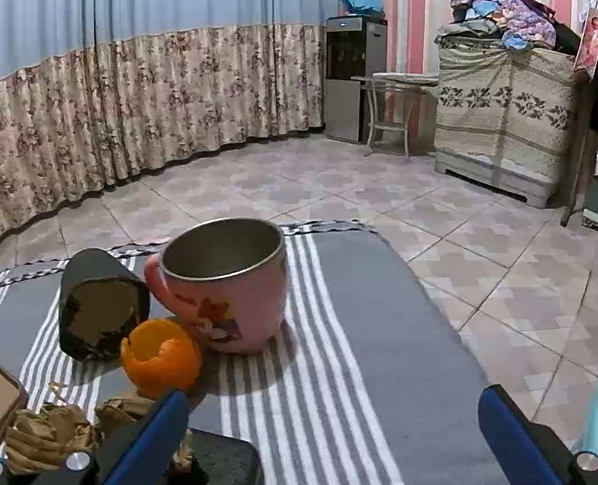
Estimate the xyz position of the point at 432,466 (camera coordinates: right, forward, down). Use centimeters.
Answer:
(6.6, 14.2, 11.2)

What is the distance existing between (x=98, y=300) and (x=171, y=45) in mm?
2323

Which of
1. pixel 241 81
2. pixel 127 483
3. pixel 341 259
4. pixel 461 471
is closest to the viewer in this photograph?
pixel 127 483

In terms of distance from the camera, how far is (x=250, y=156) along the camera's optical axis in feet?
7.85

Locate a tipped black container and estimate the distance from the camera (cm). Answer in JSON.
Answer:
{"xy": [102, 304], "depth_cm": 21.3}

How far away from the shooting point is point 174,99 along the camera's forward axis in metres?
2.15

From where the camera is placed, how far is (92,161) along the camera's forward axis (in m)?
1.90

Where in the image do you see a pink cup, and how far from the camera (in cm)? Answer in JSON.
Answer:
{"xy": [228, 287], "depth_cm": 18.2}

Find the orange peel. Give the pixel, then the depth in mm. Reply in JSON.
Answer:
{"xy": [162, 352], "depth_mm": 177}

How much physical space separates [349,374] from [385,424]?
0.04 meters

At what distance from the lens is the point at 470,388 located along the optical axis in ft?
0.60

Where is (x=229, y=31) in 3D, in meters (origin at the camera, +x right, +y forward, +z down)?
(-0.516, 2.146, -1.507)

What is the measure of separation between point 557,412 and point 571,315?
0.42m

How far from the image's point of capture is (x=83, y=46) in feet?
5.11

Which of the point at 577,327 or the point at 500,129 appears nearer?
the point at 577,327

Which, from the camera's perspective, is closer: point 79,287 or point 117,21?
point 79,287

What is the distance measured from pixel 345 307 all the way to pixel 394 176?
1829 millimetres

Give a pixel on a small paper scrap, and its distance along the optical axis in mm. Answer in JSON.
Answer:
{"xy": [185, 458], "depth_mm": 125}

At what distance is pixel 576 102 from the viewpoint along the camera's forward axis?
1.28 meters

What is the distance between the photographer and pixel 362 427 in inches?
6.63

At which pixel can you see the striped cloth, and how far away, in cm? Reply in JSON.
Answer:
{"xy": [359, 367], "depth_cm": 20.6}

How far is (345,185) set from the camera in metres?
1.83
